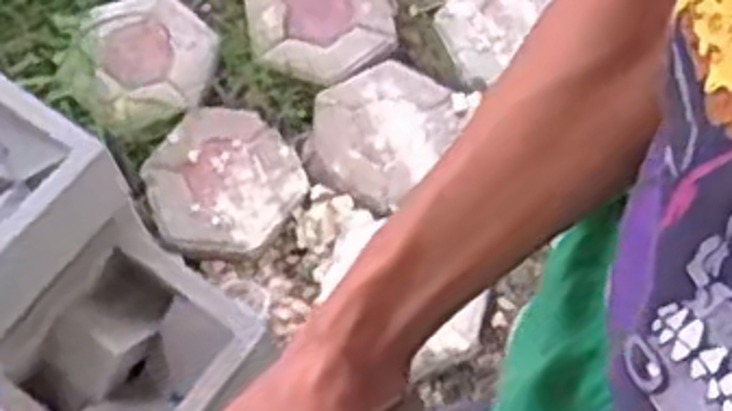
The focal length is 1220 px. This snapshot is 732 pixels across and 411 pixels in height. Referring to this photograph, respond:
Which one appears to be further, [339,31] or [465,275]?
[339,31]

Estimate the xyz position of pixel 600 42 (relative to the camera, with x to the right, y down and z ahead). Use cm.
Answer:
(9.4, -6.5, 48.2)

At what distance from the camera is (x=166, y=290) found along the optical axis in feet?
3.955

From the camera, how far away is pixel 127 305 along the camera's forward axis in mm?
1196

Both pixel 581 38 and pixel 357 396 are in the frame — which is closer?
pixel 581 38

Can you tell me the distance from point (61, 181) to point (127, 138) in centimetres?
49.3

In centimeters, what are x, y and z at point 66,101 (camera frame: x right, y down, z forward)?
(-38.4, -13.5, 159.6)

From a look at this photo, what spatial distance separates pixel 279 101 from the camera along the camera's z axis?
1.619m

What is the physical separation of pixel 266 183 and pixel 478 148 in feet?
3.526

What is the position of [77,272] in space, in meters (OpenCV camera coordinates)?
(-0.271, 0.062, 1.178)

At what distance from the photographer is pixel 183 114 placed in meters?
1.626

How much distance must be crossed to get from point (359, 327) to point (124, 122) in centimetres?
112.9

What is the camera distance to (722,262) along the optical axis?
346 millimetres

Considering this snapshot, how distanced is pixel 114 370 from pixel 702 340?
0.877 metres

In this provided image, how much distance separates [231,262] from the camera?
155.4 centimetres

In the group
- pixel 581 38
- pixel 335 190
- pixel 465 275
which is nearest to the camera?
pixel 581 38

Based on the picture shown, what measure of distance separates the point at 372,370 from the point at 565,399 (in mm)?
99

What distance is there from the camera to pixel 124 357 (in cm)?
116.8

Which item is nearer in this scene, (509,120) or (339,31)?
(509,120)

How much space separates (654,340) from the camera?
0.379 m

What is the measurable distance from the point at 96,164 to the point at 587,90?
0.722m

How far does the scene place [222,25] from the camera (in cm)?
167.7

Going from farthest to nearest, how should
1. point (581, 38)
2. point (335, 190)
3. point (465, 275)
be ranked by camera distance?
point (335, 190), point (465, 275), point (581, 38)
